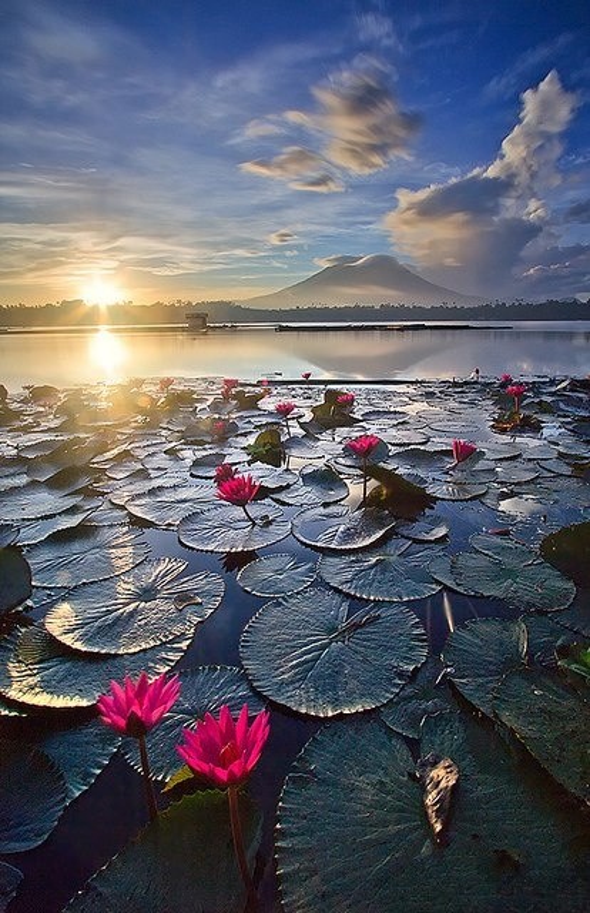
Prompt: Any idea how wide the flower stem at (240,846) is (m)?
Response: 0.008

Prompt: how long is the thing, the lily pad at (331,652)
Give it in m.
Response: 0.318

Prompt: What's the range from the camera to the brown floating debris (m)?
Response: 0.680

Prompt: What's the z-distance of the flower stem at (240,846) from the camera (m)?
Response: 0.570

